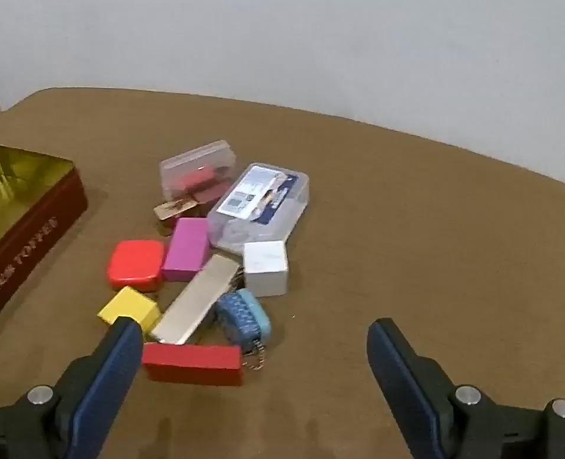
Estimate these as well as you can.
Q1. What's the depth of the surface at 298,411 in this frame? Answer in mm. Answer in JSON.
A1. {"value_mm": 221}

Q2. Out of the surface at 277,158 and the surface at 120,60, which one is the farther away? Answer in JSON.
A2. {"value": "surface at 120,60"}

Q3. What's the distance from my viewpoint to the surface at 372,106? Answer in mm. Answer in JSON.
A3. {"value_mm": 474}

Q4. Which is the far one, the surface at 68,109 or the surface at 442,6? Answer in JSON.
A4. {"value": "surface at 68,109"}

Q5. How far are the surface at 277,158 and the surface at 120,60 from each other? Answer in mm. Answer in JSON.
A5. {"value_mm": 375}

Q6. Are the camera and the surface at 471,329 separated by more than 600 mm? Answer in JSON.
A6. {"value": false}

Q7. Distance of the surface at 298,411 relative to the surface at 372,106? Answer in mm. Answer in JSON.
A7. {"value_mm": 401}

